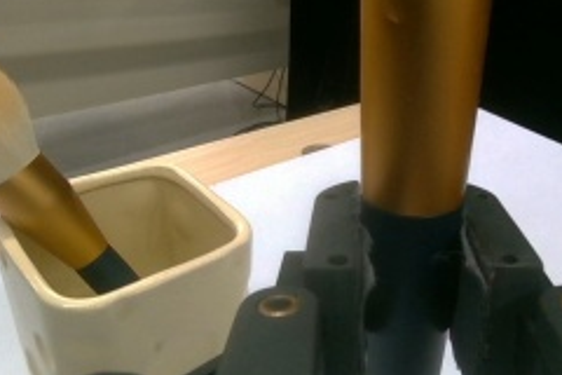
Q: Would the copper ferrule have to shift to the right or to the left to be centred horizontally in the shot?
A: Right
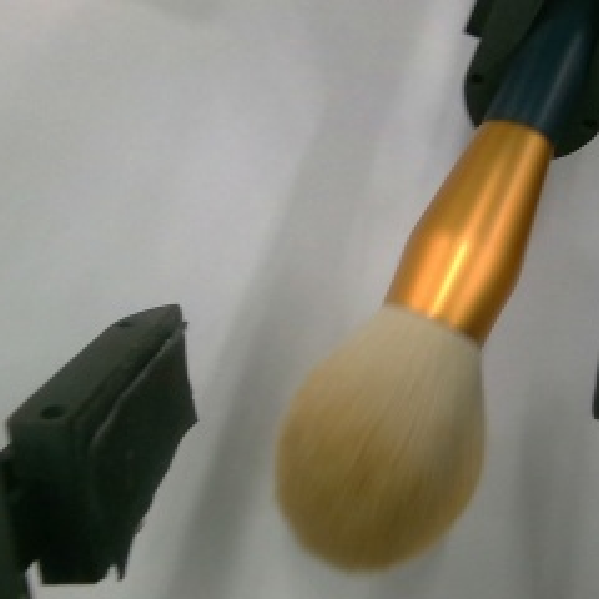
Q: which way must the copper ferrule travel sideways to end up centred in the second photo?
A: Left
